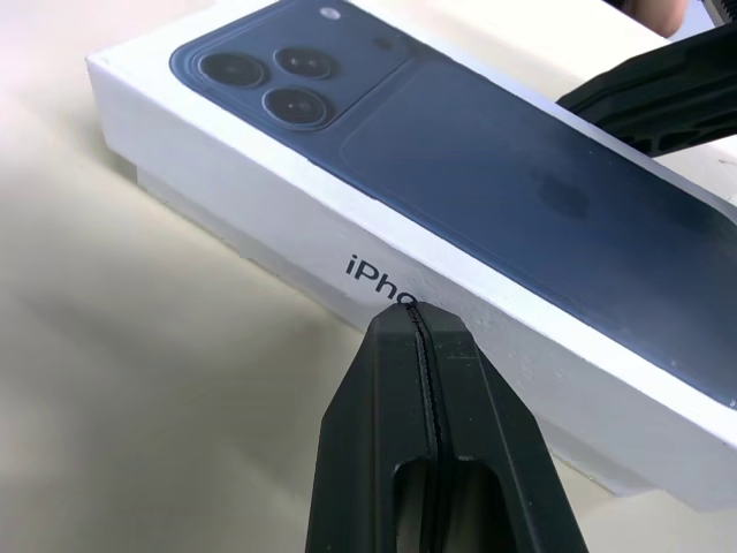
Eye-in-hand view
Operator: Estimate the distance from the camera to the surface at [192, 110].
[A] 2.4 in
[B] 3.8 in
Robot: B
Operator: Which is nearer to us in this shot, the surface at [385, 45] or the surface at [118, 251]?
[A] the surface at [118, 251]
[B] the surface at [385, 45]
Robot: A
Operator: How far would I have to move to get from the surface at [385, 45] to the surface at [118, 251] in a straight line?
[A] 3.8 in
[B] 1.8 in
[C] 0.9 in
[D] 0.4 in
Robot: A
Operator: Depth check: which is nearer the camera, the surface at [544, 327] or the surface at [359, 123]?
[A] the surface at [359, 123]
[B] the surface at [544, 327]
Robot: B
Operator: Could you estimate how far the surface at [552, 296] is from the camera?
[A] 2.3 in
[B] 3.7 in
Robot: B
